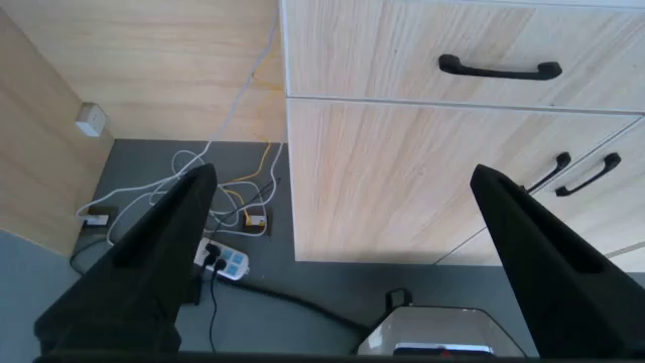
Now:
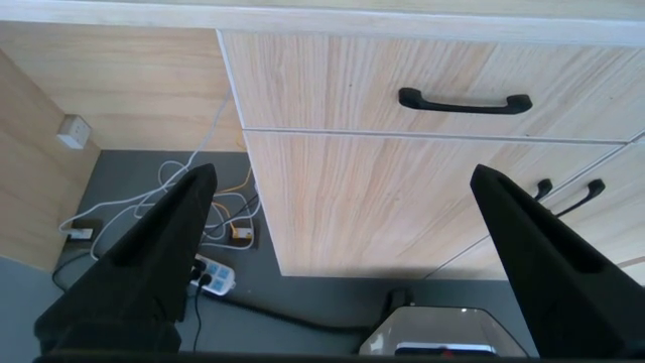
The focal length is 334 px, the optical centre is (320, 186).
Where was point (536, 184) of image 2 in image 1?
[555, 157]
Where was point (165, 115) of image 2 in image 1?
[181, 103]
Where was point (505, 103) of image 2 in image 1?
[536, 70]
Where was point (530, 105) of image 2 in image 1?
[560, 72]
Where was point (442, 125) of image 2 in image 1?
[475, 94]
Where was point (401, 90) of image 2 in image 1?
[442, 56]
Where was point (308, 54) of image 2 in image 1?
[363, 18]
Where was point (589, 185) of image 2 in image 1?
[605, 158]
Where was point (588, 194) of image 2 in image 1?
[603, 168]
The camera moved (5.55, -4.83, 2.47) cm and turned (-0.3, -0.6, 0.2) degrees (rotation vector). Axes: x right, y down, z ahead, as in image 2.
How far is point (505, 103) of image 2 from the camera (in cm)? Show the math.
Same point in image 1: (536, 70)
Lens distortion: small
Without the rotation = (536, 70) rotated by (0.3, 0.6, -0.2) degrees = (541, 66)
Shift in y = 66 - 103 = -37 px
Pixels from centre = 66 - 186 = -120 px
Depth = (focal length * move down - pixels from centre * move ahead) / shift = (334 * (-4.83) - (-120) * 2.47) / (-37) = (-1613.22 - (-296.4)) / (-37) = -1316.82 / (-37) = 35.6 cm
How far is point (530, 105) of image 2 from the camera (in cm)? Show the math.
Same point in image 1: (560, 72)
Lens distortion: small
Without the rotation = (560, 72) rotated by (0.3, 0.6, -0.2) degrees = (565, 68)
Shift in y = 68 - 105 = -37 px
Pixels from centre = 68 - 186 = -118 px
Depth = (focal length * move down - pixels from centre * move ahead) / shift = (334 * (-4.83) - (-118) * 2.47) / (-37) = (-1613.22 - (-291.46)) / (-37) = -1321.76 / (-37) = 35.7 cm
